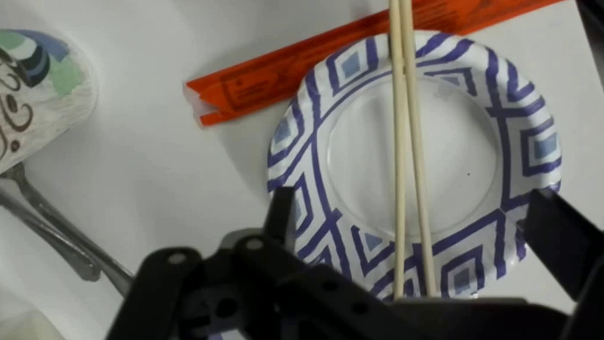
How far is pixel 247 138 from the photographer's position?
264mm

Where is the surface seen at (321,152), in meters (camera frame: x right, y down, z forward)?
(0.012, -0.010, 0.252)

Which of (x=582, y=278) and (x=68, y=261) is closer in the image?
(x=582, y=278)

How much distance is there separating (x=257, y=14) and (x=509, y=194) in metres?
0.17

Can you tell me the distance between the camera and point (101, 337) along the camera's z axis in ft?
1.16

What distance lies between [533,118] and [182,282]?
0.17 m

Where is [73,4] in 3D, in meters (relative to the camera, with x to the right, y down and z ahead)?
(-0.130, -0.095, 0.252)

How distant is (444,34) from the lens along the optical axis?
0.628ft

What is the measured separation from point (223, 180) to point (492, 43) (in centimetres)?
17.7

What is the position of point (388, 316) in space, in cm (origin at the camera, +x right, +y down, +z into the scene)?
(1.6, 2.7, 8.1)

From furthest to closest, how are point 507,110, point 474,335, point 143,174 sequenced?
1. point 143,174
2. point 507,110
3. point 474,335

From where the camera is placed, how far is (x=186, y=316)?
0.327 ft

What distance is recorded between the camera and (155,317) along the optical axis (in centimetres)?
9.1

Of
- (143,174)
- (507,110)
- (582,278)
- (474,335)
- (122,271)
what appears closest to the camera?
(474,335)

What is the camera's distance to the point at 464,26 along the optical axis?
0.706 feet

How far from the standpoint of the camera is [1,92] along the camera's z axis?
0.637 ft

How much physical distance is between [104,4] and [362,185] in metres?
0.18

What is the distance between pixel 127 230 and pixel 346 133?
0.17 m

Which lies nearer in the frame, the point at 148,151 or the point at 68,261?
the point at 148,151

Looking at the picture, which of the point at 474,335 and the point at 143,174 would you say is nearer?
the point at 474,335

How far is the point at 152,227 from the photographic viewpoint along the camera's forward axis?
0.30 meters

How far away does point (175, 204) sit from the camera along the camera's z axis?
0.29 metres

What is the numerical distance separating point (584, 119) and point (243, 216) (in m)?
0.21
